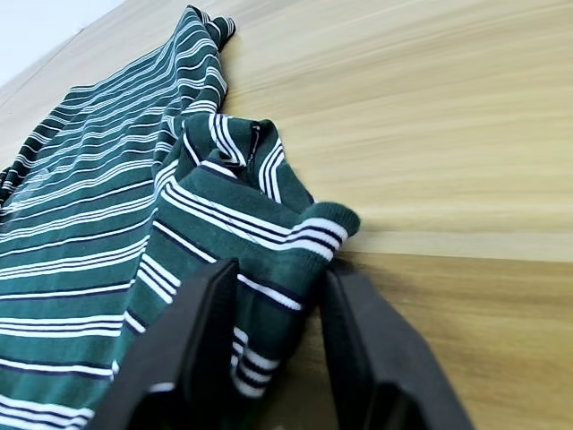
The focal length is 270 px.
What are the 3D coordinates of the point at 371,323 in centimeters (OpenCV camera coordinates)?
(2.0, 2.2, 6.4)

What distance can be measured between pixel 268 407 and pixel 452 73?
161 mm

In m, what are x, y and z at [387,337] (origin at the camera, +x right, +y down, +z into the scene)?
(0.023, 0.024, 0.061)

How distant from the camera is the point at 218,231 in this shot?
0.377ft

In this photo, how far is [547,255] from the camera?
0.082 m

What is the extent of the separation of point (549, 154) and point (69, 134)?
364 mm

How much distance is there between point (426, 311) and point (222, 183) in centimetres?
9.5

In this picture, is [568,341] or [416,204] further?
[416,204]

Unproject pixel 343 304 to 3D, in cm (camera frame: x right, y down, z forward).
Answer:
(1.5, 1.9, 7.1)

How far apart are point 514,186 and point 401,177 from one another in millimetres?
37

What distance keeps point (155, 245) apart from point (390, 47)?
163 mm

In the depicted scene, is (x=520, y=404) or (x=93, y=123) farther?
(x=93, y=123)

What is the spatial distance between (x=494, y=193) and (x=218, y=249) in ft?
0.345

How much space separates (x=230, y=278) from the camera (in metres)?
0.090

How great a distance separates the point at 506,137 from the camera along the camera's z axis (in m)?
0.103

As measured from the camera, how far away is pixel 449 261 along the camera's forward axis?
0.093 metres

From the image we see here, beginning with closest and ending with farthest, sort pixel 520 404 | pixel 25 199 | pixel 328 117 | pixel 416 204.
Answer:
pixel 520 404 < pixel 416 204 < pixel 328 117 < pixel 25 199

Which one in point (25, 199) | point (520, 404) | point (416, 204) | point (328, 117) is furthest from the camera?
point (25, 199)

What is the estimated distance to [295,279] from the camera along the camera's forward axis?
0.086 m

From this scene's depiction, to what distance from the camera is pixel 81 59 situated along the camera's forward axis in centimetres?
44.5

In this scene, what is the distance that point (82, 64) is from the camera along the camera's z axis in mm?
423

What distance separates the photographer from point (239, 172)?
13.2 cm

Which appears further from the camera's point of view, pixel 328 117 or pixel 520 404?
pixel 328 117
